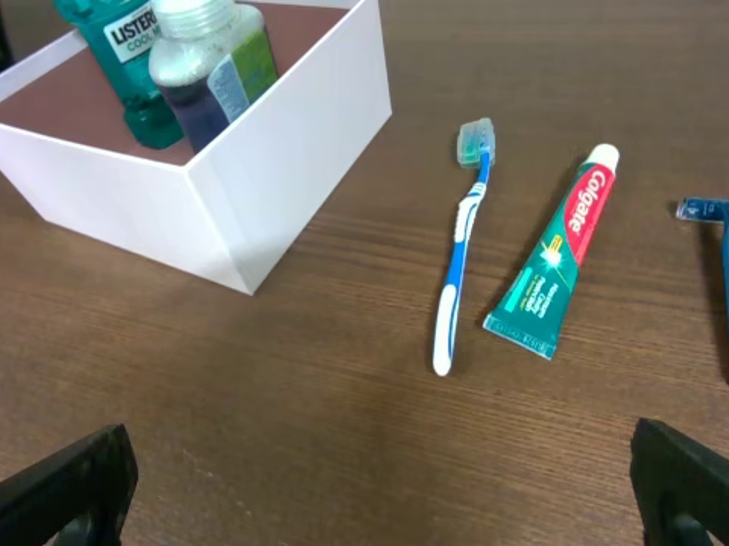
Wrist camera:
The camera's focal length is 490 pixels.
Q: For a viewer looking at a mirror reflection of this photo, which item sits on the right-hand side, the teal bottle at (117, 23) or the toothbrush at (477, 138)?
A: the teal bottle
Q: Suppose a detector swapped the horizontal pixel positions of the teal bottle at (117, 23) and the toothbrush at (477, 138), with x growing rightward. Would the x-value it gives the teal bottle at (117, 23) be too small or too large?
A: too large
